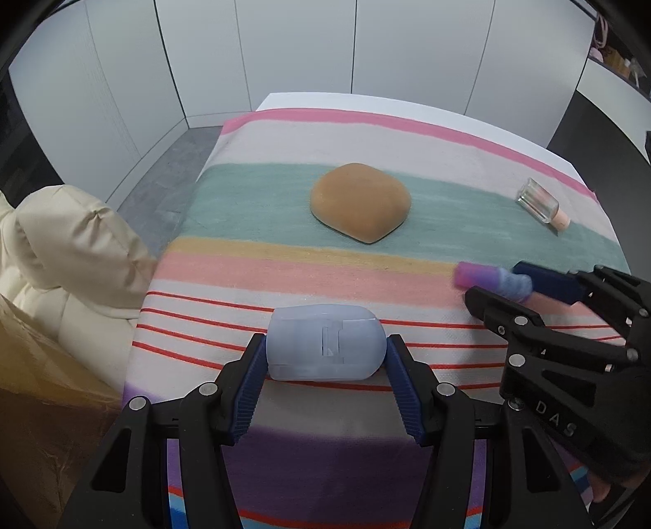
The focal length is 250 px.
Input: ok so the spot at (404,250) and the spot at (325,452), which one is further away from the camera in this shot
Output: spot at (404,250)
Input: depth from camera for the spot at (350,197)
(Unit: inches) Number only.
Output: 6.3
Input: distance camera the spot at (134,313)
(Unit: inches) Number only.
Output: 6.7
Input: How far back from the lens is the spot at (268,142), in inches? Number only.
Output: 8.6
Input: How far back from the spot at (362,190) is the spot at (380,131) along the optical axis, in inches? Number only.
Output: 2.7
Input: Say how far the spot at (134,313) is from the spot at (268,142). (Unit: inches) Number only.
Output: 7.8
